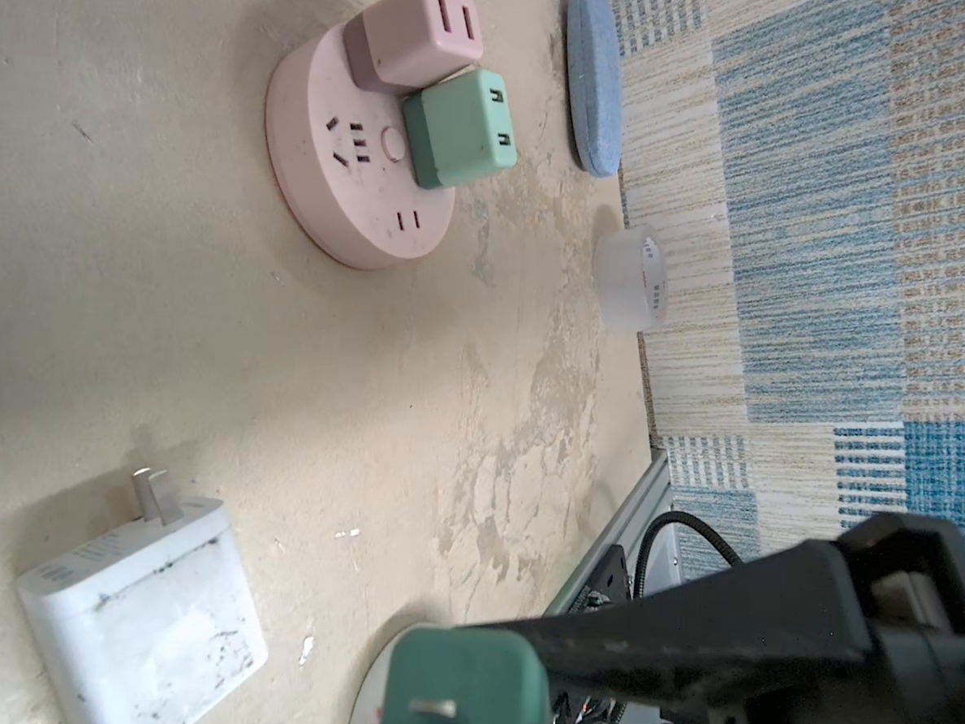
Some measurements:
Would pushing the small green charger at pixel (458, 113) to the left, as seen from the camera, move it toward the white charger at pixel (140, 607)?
yes
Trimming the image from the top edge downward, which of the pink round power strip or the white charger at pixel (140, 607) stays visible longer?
the white charger
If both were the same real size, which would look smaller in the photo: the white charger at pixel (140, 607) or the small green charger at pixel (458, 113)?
the small green charger
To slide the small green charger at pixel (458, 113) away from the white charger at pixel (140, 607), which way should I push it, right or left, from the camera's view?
right
